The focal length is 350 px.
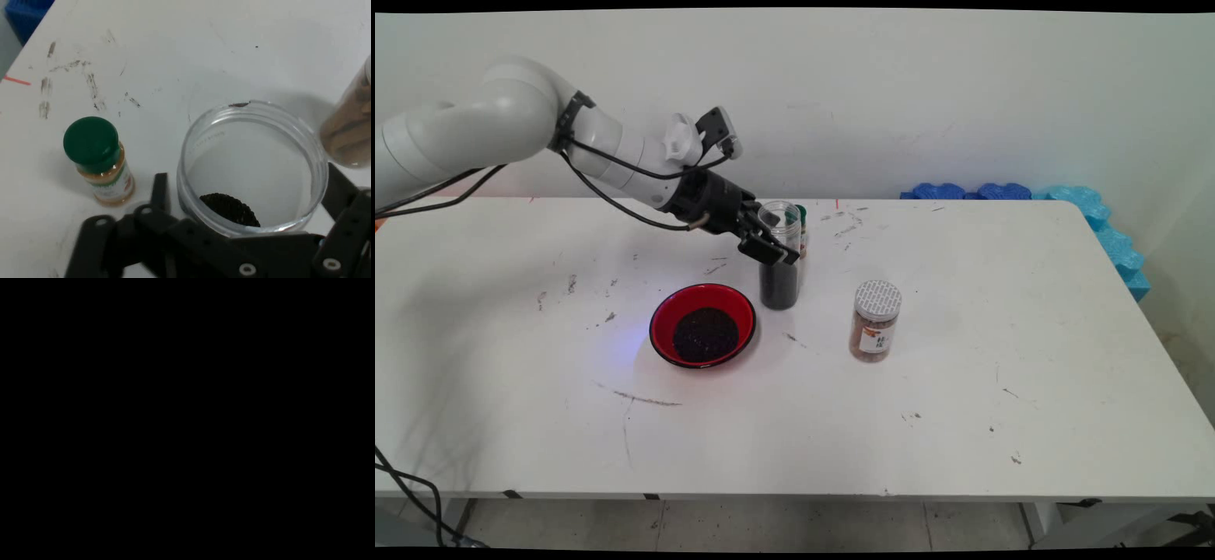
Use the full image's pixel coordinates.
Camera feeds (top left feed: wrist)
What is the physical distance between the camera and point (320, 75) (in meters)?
0.391

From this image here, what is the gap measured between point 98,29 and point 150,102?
12.1 cm

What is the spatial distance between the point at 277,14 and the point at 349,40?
0.089 m

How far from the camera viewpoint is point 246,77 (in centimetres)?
38.9

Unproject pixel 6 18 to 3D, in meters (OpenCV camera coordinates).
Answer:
(-0.290, -0.196, 0.572)

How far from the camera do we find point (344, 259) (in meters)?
0.098

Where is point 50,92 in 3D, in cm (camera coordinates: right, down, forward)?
(-14.4, -5.0, 37.7)

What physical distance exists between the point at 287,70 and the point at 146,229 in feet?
1.029

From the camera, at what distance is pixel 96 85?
0.382 metres

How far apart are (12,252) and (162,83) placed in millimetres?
215

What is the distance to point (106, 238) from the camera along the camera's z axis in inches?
4.70

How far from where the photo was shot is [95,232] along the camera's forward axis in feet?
0.407

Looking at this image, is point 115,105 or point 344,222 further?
point 115,105

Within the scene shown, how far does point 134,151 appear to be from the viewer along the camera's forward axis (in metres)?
0.345

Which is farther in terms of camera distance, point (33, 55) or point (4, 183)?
point (33, 55)

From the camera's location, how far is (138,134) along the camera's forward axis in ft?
1.162

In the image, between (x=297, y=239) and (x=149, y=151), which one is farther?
(x=149, y=151)
